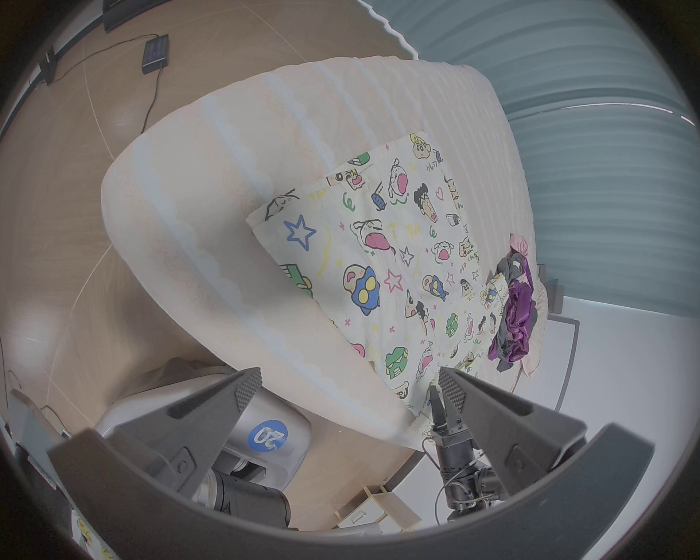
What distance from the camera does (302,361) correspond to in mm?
178

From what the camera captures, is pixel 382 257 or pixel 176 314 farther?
pixel 382 257

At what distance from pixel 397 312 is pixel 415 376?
0.130 m

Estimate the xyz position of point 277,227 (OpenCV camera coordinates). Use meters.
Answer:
(-0.054, -0.040, 0.135)

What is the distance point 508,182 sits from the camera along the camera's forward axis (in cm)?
52.6

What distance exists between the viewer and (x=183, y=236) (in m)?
0.114

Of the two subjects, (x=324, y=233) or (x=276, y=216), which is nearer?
(x=276, y=216)

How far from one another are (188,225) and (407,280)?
0.227 m

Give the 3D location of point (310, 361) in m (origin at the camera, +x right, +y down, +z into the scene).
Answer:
(-0.040, 0.084, 0.183)

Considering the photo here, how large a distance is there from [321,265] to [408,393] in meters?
0.245

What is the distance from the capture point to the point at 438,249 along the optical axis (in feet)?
0.934

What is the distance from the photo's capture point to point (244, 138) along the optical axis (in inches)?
5.07

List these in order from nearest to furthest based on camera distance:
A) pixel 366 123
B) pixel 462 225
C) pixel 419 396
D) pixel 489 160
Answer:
pixel 366 123 → pixel 419 396 → pixel 462 225 → pixel 489 160

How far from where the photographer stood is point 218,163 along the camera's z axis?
121 millimetres

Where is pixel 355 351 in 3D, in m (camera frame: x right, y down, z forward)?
(0.007, 0.083, 0.211)

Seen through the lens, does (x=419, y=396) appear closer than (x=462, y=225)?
Yes

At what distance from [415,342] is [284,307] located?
18.4 cm

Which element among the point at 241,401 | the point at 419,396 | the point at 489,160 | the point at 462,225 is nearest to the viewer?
the point at 241,401

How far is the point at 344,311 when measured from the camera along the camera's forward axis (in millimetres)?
184

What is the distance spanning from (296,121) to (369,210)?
120 millimetres

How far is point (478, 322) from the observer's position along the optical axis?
1.275 feet

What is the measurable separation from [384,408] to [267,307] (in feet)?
0.770

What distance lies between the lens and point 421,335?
251 millimetres
